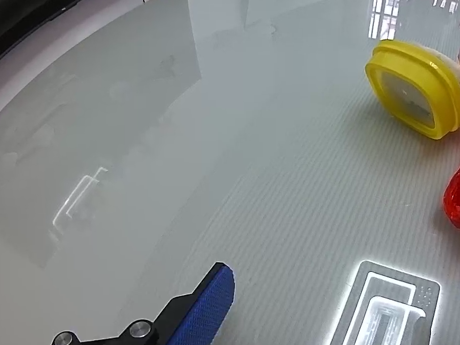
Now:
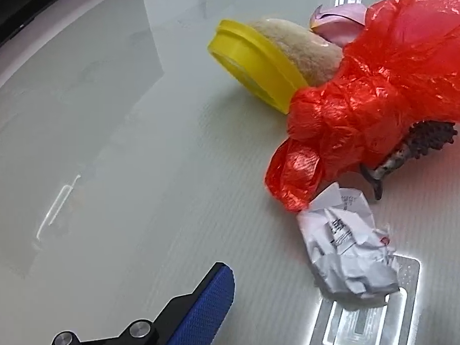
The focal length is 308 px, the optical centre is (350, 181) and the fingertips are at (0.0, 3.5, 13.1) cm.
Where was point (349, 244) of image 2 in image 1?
out of view
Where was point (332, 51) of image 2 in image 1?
out of view
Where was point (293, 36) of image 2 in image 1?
[453, 69]
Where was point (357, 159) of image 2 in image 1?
out of view
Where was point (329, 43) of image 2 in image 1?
out of view
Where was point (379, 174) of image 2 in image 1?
out of view
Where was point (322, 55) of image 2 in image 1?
out of view
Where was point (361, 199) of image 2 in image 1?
out of view
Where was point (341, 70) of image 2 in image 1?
out of view
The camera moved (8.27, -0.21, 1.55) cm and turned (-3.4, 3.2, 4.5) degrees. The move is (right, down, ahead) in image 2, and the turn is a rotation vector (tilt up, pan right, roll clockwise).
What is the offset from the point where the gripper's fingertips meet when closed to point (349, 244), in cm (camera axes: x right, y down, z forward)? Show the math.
Same point in image 1: out of view, so can't triangulate
Estimated depth: about 12.2 cm
Right of the camera = (x - centre x) * depth / focal length = (349 - 350) * 12.2 / 308 = 0.0 cm
Down from the camera = (y - centre y) * depth / focal length = (244 - 181) * 12.2 / 308 = 2.5 cm
From the fingertips = (right, down, depth) - fingertips = (0.0, 2.5, 12.2) - (0.0, 3.5, 13.1) = (0.0, -1.0, -0.9) cm
Between the fingers? maybe
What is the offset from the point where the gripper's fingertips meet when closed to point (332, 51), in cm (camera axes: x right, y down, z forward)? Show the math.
Same point in image 1: out of view, so can't triangulate
Estimated depth: about 17.3 cm
Right of the camera: about -1.1 cm
Down from the camera: about -7.8 cm
From the fingertips = (right, down, depth) - fingertips = (-1.1, -7.8, 17.3) - (0.0, 3.5, 13.1) = (-1.1, -11.3, 4.2) cm
Between the fingers? no
